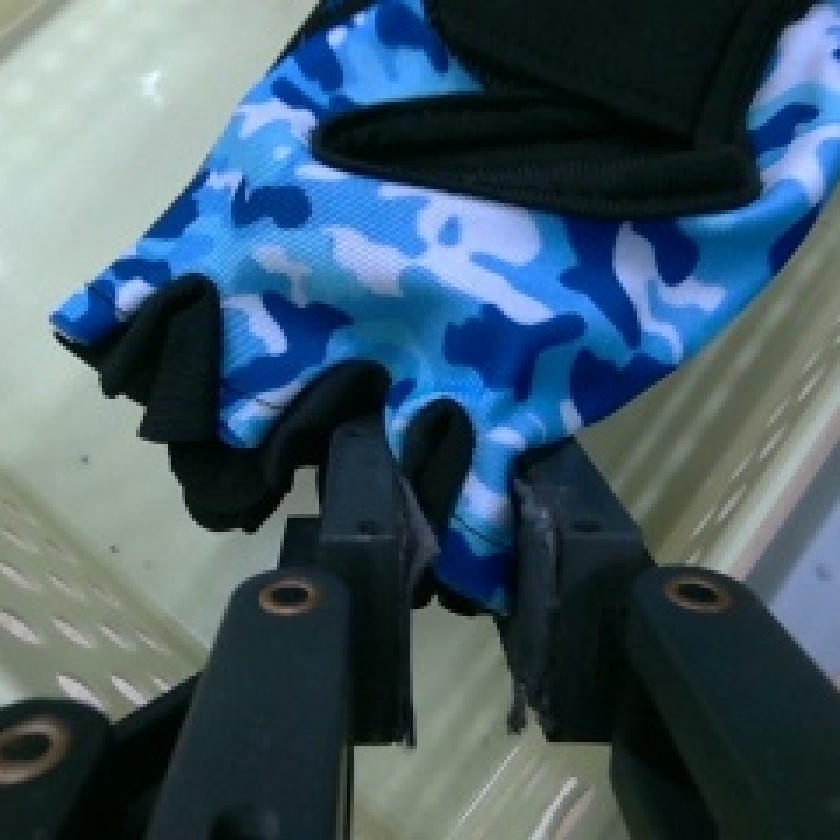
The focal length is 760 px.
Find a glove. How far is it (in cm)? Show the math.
Pixel: (512, 187)
Edge pixels: (280, 60), (669, 370)
Apparent span = √((669 − 280)² + (370 − 60)²) = 497 px
Real span ≈ 6.0 cm
Distance = focal length × real span / apparent span = 760 × 6.0 / 497 = 9.2 cm
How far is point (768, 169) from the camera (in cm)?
8.7
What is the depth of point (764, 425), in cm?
16.4
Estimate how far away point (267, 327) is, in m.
0.09
